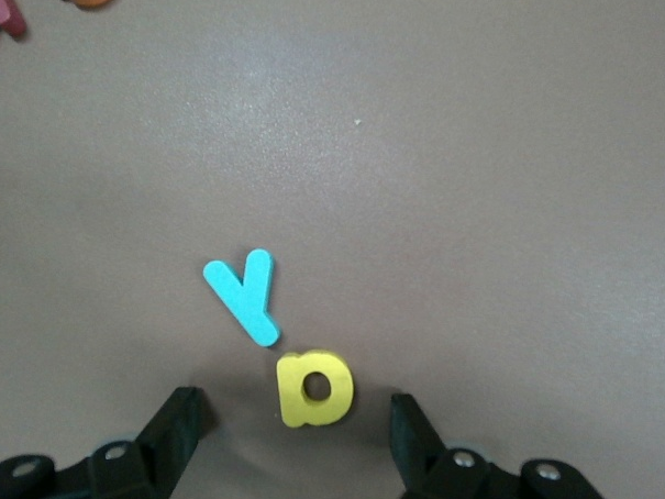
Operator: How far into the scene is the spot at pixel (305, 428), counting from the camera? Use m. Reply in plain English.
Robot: Around 0.150 m.
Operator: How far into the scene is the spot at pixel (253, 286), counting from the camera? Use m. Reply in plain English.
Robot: Around 0.145 m.
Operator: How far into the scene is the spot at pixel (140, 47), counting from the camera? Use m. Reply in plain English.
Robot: Around 0.157 m.
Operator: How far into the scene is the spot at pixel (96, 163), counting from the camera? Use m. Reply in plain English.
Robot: Around 0.156 m.
